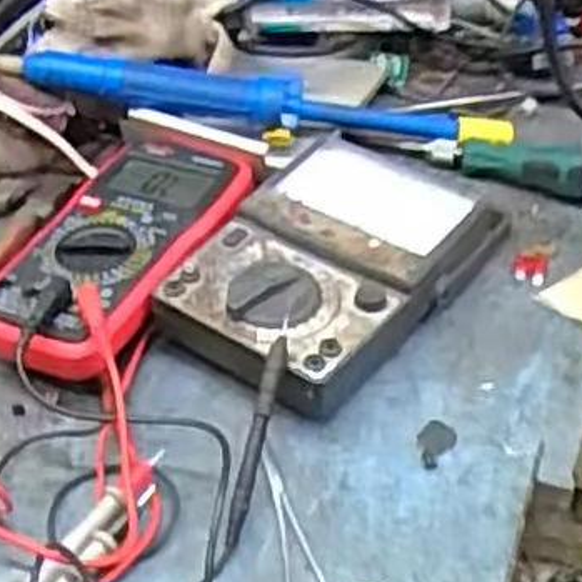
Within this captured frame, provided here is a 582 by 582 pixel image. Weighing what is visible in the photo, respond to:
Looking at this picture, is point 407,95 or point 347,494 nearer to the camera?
point 347,494

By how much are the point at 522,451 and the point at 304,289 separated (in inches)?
5.22

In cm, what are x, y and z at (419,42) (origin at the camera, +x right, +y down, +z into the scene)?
(9.0, -17.6, 77.5)

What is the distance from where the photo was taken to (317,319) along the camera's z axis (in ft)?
1.806

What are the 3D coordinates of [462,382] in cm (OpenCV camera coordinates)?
(8.8, 4.7, 57.3)

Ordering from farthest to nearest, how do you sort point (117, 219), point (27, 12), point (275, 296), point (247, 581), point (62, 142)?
point (27, 12)
point (62, 142)
point (117, 219)
point (275, 296)
point (247, 581)

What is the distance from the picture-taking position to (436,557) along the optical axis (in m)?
0.500

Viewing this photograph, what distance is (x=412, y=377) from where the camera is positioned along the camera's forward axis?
578mm

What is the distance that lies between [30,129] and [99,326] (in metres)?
0.189

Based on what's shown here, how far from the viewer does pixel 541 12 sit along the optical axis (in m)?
0.798

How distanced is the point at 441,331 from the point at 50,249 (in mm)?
219

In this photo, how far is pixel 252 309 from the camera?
55.1 centimetres

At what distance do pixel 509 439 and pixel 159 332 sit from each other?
191 millimetres

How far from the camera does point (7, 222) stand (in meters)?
0.661

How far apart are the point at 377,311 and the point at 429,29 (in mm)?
272

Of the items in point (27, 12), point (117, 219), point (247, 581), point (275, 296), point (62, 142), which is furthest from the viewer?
point (27, 12)

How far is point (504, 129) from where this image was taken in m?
0.707

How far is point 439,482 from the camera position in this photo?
53.0cm

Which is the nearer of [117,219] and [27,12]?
[117,219]

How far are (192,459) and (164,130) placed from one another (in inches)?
9.29

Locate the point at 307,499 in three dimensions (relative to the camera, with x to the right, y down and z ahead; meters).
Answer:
(0.008, 0.099, 0.525)

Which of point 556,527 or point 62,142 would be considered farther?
point 62,142

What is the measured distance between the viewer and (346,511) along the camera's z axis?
519 mm
